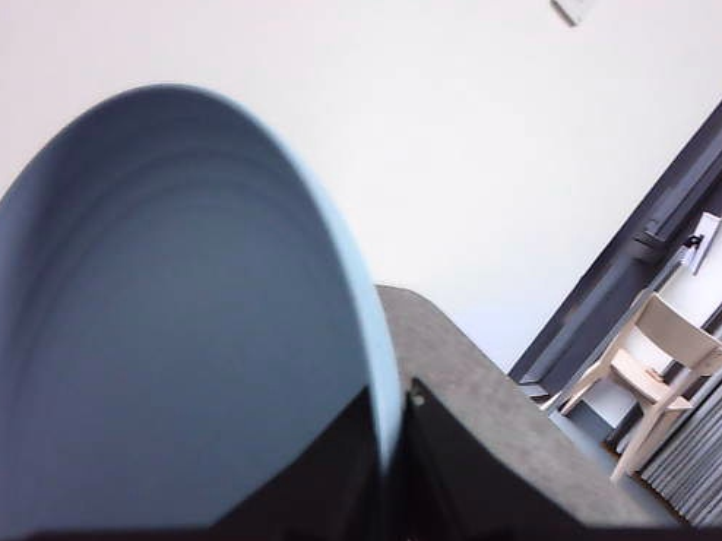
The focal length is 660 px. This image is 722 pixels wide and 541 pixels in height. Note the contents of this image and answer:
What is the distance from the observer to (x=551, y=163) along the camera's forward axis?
3.704 ft

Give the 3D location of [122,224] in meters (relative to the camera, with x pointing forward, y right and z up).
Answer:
(0.212, -0.074, 0.014)

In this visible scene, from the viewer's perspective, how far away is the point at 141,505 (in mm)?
187

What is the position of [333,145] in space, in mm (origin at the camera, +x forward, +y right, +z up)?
(793, -32, 149)

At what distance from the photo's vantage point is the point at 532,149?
3.498 ft

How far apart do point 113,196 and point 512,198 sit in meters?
0.975

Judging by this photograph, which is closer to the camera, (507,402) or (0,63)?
(0,63)

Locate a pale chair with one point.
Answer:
(655, 361)

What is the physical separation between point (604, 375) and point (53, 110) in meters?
2.869

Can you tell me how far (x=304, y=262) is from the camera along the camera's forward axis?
0.173 metres

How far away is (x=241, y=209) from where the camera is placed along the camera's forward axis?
0.623ft

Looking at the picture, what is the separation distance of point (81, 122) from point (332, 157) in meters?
0.604

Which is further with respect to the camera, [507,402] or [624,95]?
[624,95]

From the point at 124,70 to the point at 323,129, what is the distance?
24.2 cm

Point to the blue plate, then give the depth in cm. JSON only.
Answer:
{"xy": [167, 339], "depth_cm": 19.7}

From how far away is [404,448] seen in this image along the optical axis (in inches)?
4.40

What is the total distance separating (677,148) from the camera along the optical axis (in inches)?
54.50

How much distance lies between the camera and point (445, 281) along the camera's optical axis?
1.161m

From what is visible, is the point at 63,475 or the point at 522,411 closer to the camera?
the point at 63,475
